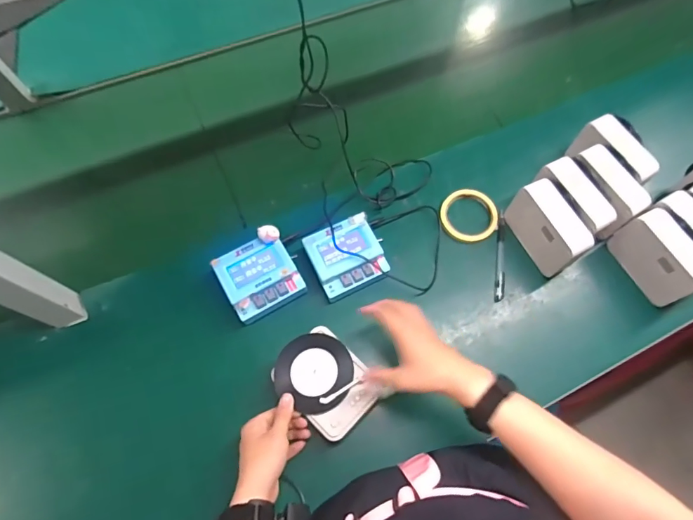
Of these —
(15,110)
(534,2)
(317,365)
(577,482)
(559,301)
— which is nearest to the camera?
(577,482)

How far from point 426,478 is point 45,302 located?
515 mm

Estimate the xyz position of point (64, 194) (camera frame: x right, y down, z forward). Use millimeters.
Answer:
(-550, -129, 900)

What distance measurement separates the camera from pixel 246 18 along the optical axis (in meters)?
0.95

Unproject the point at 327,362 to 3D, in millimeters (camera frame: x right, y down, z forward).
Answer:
(-22, 134, 564)

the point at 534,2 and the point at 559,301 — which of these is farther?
the point at 534,2

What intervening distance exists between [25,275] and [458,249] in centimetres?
57.5

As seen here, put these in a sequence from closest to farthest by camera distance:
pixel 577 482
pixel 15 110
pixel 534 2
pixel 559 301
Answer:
1. pixel 577 482
2. pixel 559 301
3. pixel 15 110
4. pixel 534 2

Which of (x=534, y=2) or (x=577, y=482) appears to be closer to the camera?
(x=577, y=482)

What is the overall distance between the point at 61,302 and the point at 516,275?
646 millimetres

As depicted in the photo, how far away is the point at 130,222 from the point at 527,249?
786mm

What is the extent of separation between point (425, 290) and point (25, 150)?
0.79m

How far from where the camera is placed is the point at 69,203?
90.9 centimetres

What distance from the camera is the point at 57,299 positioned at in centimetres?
60.4

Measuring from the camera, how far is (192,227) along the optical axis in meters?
0.95

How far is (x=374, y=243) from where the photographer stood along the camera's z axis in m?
0.63

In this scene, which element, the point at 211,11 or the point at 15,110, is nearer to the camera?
the point at 15,110

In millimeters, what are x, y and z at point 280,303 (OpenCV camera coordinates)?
(-93, 64, 631)

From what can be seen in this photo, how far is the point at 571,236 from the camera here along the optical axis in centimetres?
56.4

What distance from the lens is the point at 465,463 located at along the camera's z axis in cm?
40.9

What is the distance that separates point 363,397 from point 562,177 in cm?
42.2

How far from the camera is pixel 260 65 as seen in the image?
88.1cm

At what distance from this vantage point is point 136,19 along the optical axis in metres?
0.89
